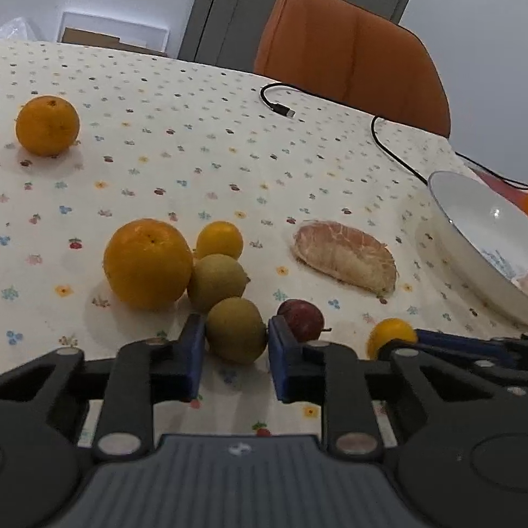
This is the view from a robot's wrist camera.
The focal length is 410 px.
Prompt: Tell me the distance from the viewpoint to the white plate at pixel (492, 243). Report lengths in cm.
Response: Roughly 35.4 centimetres from the viewpoint.

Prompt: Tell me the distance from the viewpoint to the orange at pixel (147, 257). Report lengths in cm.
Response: Roughly 15.9 centimetres from the viewpoint.

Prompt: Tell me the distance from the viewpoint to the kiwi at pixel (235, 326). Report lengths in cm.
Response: Roughly 15.5 centimetres from the viewpoint.

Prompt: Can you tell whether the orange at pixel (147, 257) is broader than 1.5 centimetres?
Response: yes

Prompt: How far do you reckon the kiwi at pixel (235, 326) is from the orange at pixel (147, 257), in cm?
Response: It's about 4.4 centimetres.

